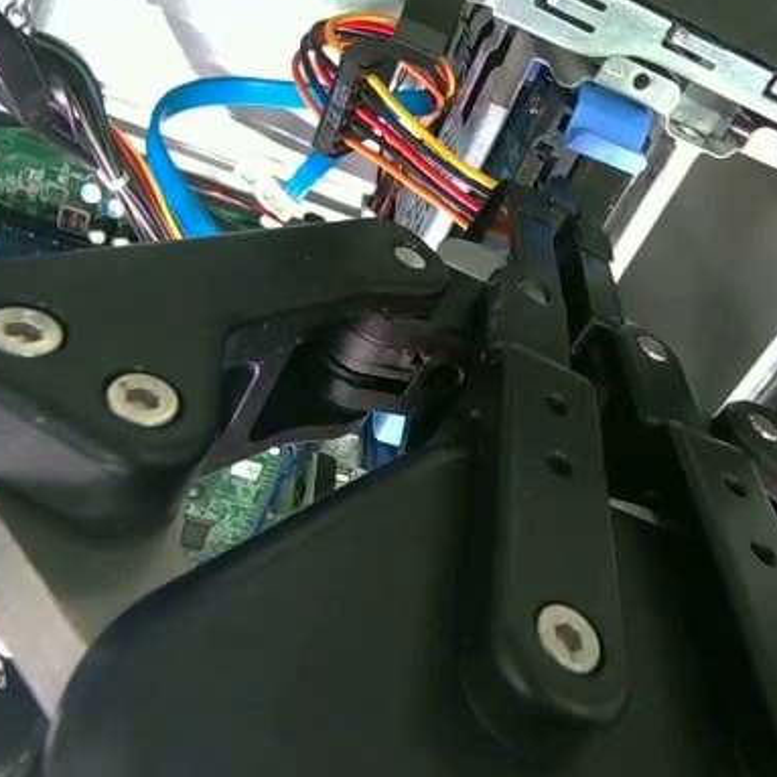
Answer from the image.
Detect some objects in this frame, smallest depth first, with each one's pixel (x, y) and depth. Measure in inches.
1. multicolored power cable: [404, 147]; 6.5 in
2. green circuit board: [226, 508]; 15.9 in

